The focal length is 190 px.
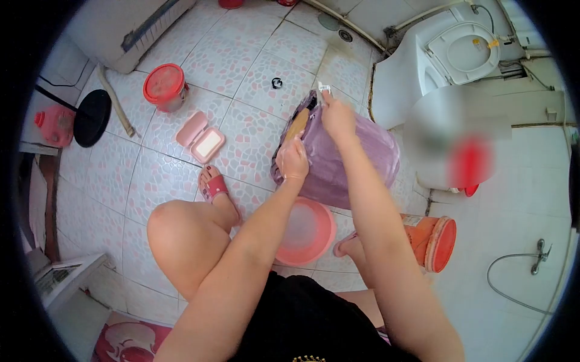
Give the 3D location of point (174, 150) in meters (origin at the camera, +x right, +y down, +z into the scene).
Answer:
(-0.458, -0.132, 0.560)

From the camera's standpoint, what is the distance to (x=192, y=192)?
0.599m

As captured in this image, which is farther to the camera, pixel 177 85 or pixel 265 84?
pixel 265 84

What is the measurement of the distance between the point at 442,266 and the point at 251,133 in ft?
3.890

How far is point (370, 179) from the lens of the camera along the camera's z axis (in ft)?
0.967

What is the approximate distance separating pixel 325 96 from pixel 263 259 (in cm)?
37.6

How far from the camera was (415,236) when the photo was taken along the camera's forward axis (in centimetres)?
82.8

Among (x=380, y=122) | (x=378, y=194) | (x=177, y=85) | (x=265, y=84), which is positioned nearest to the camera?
(x=378, y=194)

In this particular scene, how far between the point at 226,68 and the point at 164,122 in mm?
327

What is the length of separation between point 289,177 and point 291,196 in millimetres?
59

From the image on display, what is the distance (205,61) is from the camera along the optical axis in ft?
1.863

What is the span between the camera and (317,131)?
0.443m

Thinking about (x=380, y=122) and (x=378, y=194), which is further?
(x=380, y=122)

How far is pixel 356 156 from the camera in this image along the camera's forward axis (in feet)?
1.035

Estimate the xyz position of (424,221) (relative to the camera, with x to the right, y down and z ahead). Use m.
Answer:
(0.680, 0.192, 0.829)

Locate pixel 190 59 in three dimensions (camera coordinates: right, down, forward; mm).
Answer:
(-448, -521, 534)

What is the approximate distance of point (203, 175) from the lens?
0.595 meters

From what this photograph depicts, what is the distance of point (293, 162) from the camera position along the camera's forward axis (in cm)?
43.3

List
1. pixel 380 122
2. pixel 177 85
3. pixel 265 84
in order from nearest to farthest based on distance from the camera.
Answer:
pixel 177 85, pixel 265 84, pixel 380 122

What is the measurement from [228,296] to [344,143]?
12.20 inches

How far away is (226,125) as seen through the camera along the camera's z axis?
64.0cm

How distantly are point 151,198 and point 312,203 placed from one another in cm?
63.1
